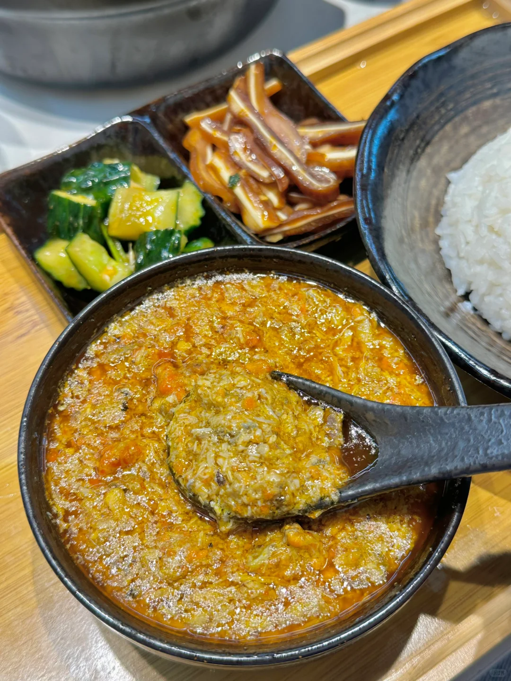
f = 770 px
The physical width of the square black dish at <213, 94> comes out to nine centimetres.
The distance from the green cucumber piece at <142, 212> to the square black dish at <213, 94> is seven centimetres.
